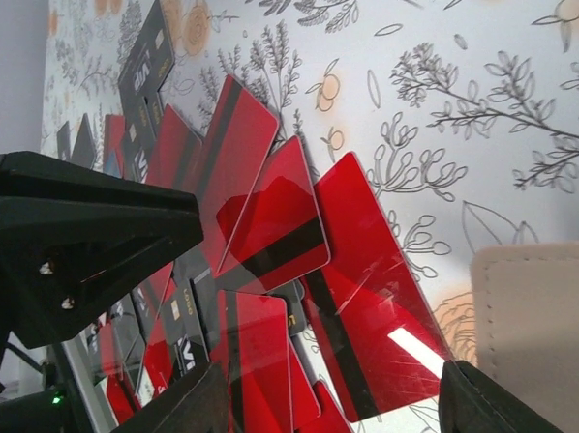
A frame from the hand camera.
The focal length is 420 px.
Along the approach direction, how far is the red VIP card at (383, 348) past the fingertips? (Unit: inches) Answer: Projected onto the approach axis, the distance from the fingertips to the red VIP card at (383, 348) comes to 1.5 in.
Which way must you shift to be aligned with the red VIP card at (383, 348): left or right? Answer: Horizontally, the red VIP card at (383, 348) is offset from the gripper to the right.
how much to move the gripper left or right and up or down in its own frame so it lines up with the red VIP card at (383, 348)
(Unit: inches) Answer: The alignment correction needed for the red VIP card at (383, 348) in the gripper frame is 0.6 in right and 0.9 in down.
